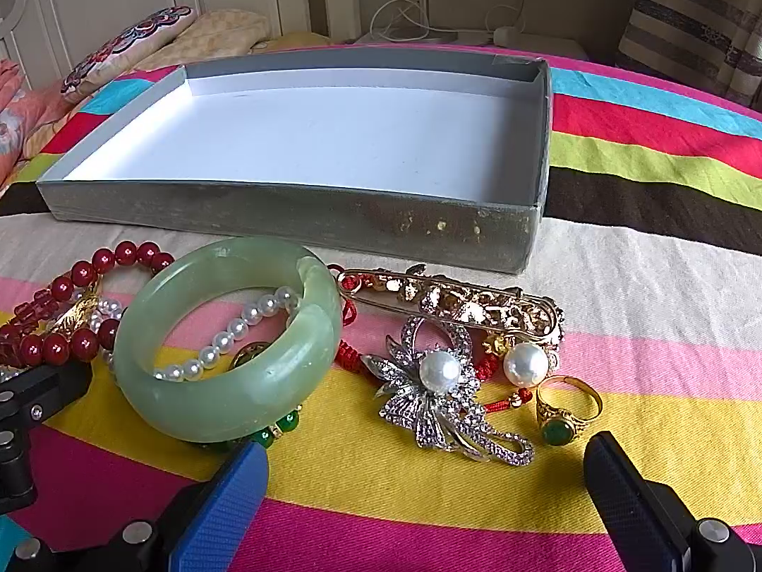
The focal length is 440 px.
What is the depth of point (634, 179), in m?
0.204
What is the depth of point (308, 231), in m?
0.163
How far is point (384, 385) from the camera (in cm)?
12.1
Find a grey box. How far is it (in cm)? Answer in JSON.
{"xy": [372, 150], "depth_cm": 21.3}
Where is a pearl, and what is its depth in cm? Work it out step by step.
Position in the image: (524, 363)
Opposite edges: (510, 381), (542, 349)
Span in the image = sqrt((542 - 510)**2 + (381 - 349)**2) = 45 px
True span ~ 1.3 cm
Depth = focal length * true span / span in the image = 440 * 1.3 / 45 = 12.7 cm
